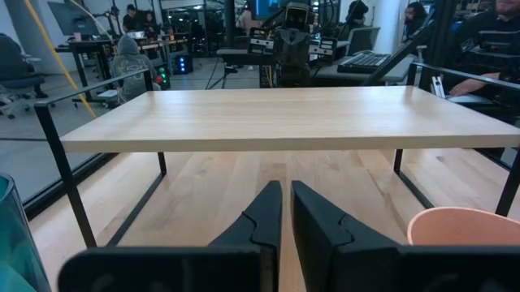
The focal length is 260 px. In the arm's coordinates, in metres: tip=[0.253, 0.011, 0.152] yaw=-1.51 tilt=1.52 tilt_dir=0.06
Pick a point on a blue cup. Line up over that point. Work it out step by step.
Blue cup: pixel (22, 272)
Spot straight below the gripper: below the picture
Error right in the picture ≈ -0.147 m
Error up in the picture ≈ 0.015 m
Picture right, in the arm's axes = (cos(yaw), sin(yaw)) = (cos(-1.51), sin(-1.51)) = (0.061, -0.998)
Picture up, in the arm's axes = (-sin(yaw), cos(yaw)) = (0.998, 0.061)
Move = error right × picture right + error up × picture up = -0.147 × (0.061, -0.998) + 0.015 × (0.998, 0.061) = (0.006, 0.148) m
New position = tip + move = (0.253, 0.011) + (0.006, 0.148) = (0.259, 0.159) m
Distance to move = √(0.006² + 0.148²) = 0.148 m
Lined up before moving (within 0.02 m)? 0.148 ≥ 0.02, so no
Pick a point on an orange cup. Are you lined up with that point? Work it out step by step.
Orange cup: pixel (450, 225)
Spot straight below the gripper: below the picture
Error right in the picture ≈ 0.102 m
Error up in the picture ≈ 0.033 m
Picture right, in the arm's axes = (cos(yaw), sin(yaw)) = (cos(-1.51), sin(-1.51)) = (0.061, -0.998)
Picture up, in the arm's axes = (-sin(yaw), cos(yaw)) = (0.998, 0.061)
Move = error right × picture right + error up × picture up = 0.102 × (0.061, -0.998) + 0.033 × (0.998, 0.061) = (0.039, -0.100) m
New position = tip + move = (0.253, 0.011) + (0.039, -0.100) = (0.292, -0.089) m
Distance to move = √(0.039² + (-0.100)²) = 0.107 m
Lined up (within 0.02 m)? 0.107 ≥ 0.02, so no
